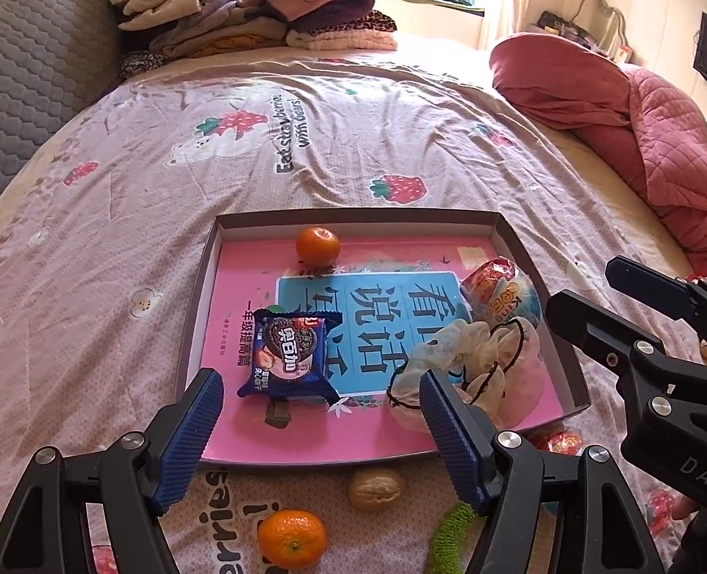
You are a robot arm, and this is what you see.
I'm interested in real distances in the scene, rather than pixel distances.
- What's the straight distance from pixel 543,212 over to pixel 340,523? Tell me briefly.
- Pixel 543,212 and pixel 340,523 sit about 16.8 in from each other.
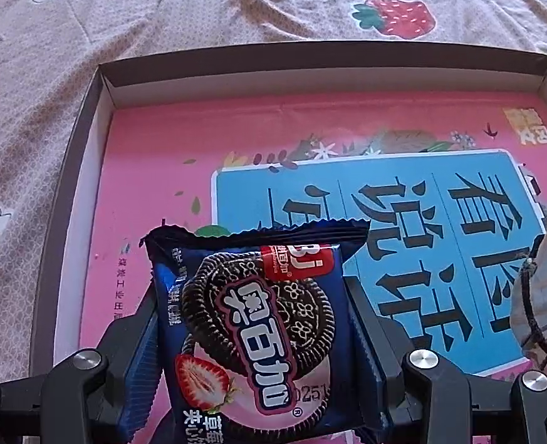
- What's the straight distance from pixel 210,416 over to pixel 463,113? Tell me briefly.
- Pixel 210,416 and pixel 463,113 sit about 8.1 in from each other.
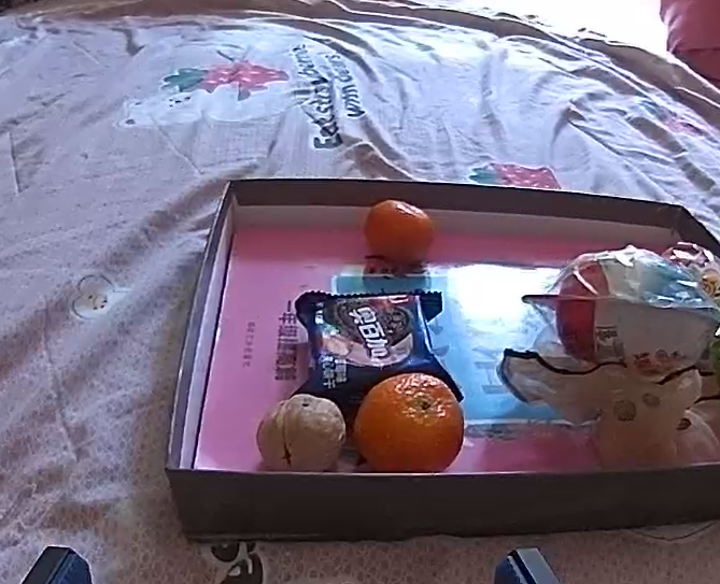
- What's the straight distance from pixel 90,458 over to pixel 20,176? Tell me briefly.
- Pixel 90,458 and pixel 20,176 sit about 11.0 in from each other.
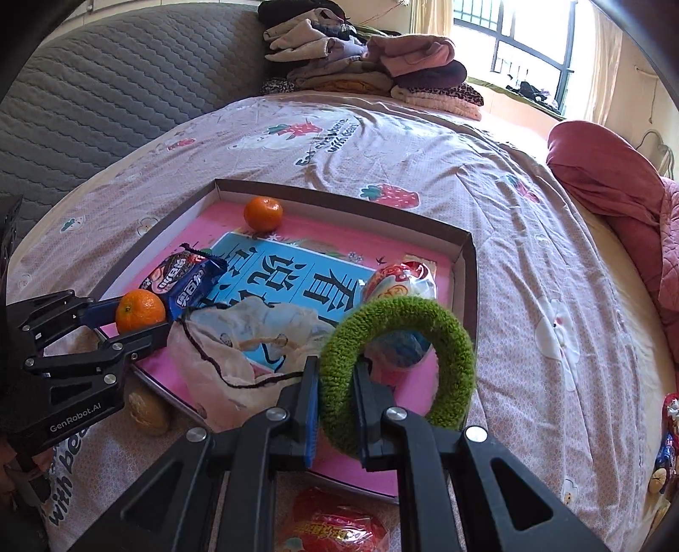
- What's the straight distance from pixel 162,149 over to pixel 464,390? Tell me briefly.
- Pixel 162,149 and pixel 464,390 sit about 26.6 in from each other.
